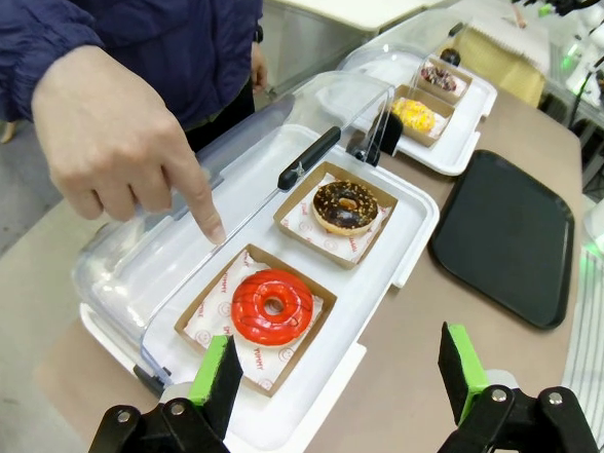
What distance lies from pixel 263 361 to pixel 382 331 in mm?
154

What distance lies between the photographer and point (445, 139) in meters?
0.701

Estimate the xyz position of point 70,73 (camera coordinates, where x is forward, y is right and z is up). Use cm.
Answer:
(20.1, -15.6, 10.2)

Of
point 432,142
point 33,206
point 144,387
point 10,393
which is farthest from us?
point 33,206

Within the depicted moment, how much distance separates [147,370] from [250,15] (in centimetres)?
57.6

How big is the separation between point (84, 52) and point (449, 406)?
0.510 meters

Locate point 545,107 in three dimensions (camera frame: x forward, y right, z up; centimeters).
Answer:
(124.7, 100.1, 49.2)

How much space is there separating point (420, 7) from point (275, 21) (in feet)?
1.936

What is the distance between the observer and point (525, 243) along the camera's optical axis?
57.0 cm

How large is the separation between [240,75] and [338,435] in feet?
2.044

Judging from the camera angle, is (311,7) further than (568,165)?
Yes

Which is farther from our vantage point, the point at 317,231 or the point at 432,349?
the point at 317,231

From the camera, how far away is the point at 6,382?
1.041 meters

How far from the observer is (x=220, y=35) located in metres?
0.567

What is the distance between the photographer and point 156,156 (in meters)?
0.216

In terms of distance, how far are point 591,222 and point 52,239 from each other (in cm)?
200.5

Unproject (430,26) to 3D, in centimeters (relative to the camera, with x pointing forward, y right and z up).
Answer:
(97.7, 39.1, 61.2)

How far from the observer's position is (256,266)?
457 millimetres

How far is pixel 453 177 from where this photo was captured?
2.101 ft

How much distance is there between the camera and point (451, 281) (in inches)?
19.86

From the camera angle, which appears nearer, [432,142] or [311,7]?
[432,142]

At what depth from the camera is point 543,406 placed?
7.9 cm

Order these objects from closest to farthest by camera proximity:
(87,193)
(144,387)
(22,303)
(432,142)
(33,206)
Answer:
1. (87,193)
2. (144,387)
3. (432,142)
4. (22,303)
5. (33,206)
